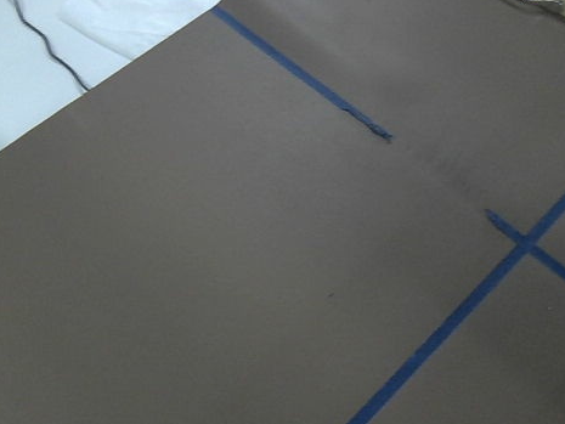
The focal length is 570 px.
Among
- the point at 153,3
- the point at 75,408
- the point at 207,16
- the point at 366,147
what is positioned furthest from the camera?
the point at 153,3

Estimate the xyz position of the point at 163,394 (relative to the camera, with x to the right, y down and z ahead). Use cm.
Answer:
(-8.8, 13.6, 41.6)

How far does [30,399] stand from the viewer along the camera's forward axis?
0.416m

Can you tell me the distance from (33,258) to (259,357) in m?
0.211

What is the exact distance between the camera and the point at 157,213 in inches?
19.31

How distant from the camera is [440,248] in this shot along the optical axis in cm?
46.6

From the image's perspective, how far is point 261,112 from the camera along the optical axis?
1.772 ft

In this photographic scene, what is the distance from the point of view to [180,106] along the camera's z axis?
54.8 centimetres

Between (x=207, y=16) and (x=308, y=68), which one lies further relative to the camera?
(x=207, y=16)

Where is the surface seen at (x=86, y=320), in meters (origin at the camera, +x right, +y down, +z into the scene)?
(-0.156, 0.086, 0.445)

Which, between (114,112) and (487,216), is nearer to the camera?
(487,216)

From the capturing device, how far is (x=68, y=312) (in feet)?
1.470

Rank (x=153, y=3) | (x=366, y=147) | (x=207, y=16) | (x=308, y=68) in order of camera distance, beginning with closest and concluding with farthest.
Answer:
(x=366, y=147) → (x=308, y=68) → (x=207, y=16) → (x=153, y=3)

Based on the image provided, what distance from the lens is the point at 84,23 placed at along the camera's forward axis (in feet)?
2.435

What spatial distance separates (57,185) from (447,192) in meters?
0.346

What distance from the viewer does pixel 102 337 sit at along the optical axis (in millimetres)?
438

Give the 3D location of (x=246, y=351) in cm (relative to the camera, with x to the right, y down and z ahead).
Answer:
(-2.8, 10.7, 42.9)

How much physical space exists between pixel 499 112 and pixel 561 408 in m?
0.265

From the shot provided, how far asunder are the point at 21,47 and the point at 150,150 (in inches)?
13.11

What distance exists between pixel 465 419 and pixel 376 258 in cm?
13.7

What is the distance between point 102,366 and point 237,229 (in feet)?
0.502

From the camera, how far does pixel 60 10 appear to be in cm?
75.5
